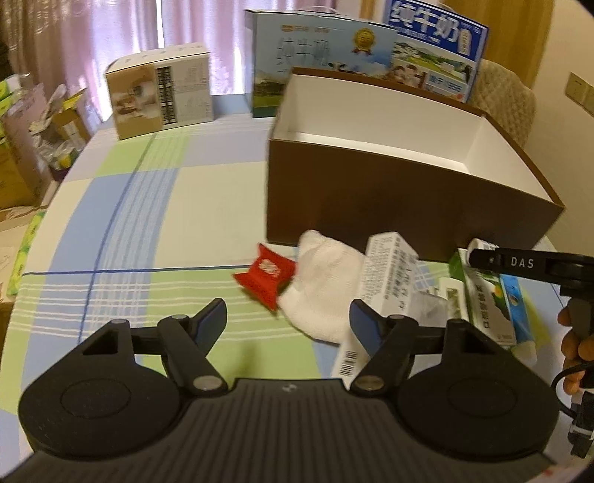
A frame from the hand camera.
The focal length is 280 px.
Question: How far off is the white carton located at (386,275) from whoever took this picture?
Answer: 18.4 cm.

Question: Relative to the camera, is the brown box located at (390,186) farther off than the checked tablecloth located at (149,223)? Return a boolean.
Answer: False

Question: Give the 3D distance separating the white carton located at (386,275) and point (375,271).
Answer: 1.1 cm.

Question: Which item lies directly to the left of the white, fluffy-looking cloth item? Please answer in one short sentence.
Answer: The small red packet lies directly to the left of it.

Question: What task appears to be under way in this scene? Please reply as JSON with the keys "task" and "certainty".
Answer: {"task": "handling or packing small items beside an open box on a table", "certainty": "moderate"}

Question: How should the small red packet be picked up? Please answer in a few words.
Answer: Gently, without squeezing it hard.

